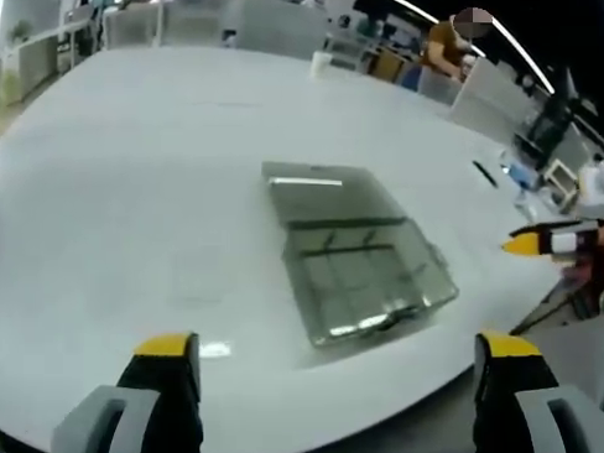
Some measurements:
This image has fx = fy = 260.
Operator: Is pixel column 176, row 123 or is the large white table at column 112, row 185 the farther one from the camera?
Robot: Pixel column 176, row 123
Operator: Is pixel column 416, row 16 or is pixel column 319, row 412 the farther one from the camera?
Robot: Pixel column 416, row 16
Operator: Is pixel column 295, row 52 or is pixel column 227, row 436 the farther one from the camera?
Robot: Pixel column 295, row 52
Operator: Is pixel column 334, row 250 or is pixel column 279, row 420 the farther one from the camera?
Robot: Pixel column 334, row 250
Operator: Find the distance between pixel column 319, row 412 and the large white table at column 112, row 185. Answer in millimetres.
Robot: 349 mm
